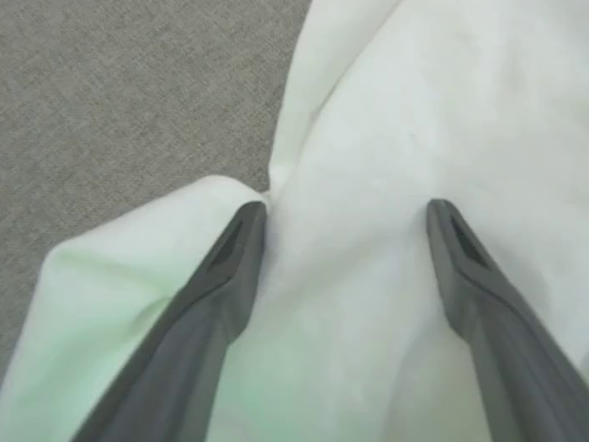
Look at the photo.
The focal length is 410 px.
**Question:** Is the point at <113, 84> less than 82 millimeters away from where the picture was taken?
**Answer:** no

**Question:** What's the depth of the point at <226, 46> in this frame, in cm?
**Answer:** Somewhere near 14.2 centimeters.

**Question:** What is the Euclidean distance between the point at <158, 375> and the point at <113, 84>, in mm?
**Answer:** My estimate is 115 millimeters.

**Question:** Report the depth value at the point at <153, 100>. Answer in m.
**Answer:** About 0.142 meters.

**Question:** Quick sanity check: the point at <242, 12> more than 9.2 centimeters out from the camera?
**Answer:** yes

